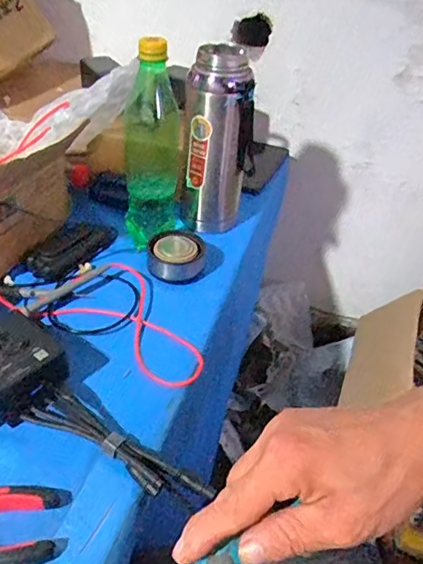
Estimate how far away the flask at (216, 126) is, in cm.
62.9
